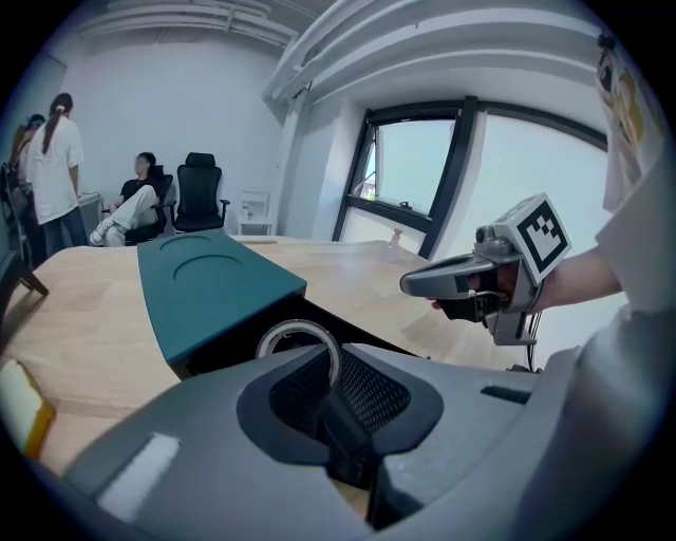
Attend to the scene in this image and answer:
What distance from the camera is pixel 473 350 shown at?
0.725ft

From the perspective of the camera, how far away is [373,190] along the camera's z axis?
1610 millimetres

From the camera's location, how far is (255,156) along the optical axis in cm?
170.5

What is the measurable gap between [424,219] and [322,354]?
3.599 feet

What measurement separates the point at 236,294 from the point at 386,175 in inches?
67.87

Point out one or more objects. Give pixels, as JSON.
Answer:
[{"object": "ring", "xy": [296, 325]}]

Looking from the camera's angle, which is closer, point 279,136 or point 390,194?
point 390,194

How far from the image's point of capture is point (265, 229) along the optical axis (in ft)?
7.635

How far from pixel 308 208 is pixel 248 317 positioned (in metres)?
1.583

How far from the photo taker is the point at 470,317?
0.521 ft

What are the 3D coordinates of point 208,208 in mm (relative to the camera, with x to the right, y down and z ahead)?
(-1560, -722, 1560)

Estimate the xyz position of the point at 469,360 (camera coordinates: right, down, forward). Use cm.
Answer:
(22.1, 15.5, 19.9)

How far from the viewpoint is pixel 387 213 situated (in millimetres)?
1179

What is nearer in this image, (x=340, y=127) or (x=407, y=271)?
(x=407, y=271)

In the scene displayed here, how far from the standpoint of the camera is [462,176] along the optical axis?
28.62 inches

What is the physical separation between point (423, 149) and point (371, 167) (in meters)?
0.577

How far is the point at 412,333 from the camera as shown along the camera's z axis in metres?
0.244

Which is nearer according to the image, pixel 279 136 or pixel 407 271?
pixel 407 271
